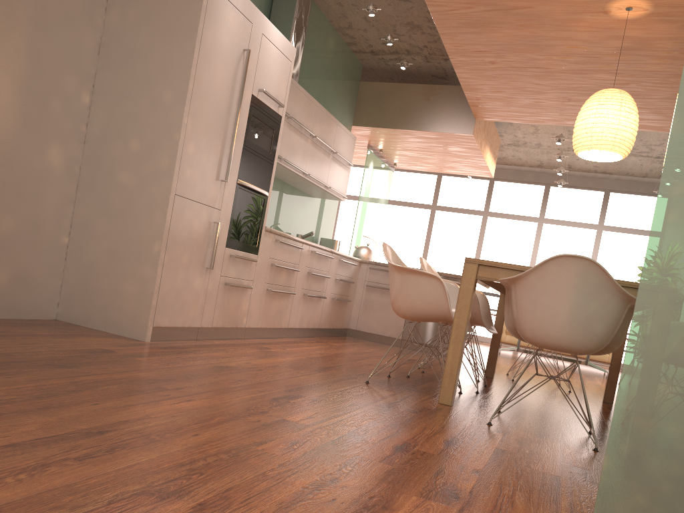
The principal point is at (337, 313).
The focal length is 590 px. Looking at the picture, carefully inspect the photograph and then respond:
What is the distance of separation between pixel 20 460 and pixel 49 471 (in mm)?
92

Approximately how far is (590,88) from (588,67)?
48 centimetres

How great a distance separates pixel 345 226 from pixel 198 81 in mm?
8857

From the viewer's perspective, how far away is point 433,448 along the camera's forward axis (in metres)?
2.18

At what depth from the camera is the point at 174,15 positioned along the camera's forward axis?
3514mm

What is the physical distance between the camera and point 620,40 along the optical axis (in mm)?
4545

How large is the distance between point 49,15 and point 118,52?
421 mm

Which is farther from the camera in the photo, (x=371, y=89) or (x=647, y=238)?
(x=647, y=238)

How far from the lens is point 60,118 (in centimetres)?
354

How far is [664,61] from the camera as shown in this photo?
4759 mm

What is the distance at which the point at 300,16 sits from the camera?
17.5ft

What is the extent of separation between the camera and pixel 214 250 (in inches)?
155

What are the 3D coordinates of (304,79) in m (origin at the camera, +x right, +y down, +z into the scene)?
(-0.34, -2.47, 6.21)

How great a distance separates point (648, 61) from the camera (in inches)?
189

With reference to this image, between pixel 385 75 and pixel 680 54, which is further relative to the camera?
pixel 385 75

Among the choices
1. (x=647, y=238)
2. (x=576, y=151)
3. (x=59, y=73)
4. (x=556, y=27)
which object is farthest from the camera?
(x=647, y=238)

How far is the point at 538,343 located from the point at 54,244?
114 inches

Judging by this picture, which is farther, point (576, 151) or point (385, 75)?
point (385, 75)

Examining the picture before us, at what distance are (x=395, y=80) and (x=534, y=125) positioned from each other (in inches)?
90.5

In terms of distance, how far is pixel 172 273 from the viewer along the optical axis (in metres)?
3.64

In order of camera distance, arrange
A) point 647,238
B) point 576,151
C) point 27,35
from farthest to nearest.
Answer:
point 647,238 > point 576,151 > point 27,35

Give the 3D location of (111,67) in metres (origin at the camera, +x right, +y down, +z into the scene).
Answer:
(-1.41, -1.54, 3.68)

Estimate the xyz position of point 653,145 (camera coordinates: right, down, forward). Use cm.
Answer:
(460, -245, 858)
